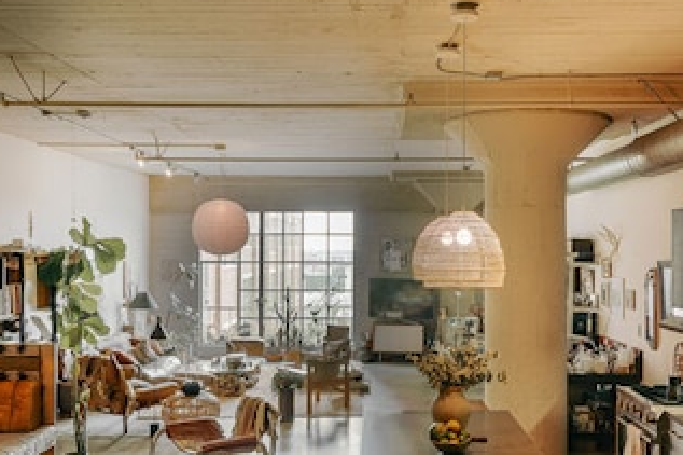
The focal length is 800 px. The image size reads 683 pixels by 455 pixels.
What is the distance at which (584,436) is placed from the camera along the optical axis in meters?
8.43

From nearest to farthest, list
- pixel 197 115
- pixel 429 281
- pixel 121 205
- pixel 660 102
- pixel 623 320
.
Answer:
pixel 429 281 < pixel 660 102 < pixel 197 115 < pixel 623 320 < pixel 121 205

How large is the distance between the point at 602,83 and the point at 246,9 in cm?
318

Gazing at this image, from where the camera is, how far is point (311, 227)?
48.9ft

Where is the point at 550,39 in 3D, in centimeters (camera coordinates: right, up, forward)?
(129, 114, 503)

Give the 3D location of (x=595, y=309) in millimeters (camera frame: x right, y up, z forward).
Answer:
(3428, -1118, 10732)

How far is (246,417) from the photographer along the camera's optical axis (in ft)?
21.1

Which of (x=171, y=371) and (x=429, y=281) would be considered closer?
(x=429, y=281)

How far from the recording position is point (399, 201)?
14600 millimetres

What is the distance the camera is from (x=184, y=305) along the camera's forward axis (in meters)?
14.6

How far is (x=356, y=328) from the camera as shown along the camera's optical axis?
14691 mm

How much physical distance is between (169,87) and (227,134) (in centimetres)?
268

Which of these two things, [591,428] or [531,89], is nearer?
[531,89]

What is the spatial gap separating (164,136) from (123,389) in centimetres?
294

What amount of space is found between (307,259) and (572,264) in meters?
5.36

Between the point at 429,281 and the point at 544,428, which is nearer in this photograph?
the point at 429,281

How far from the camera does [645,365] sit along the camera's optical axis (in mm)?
8521

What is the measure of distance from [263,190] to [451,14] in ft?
34.2

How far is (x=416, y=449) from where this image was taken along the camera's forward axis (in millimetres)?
4843

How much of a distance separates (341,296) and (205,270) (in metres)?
2.59

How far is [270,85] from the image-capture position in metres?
6.36

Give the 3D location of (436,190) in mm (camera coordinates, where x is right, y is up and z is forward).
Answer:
(1658, 621, 14066)

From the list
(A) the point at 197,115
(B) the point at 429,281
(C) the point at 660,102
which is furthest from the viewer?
(A) the point at 197,115
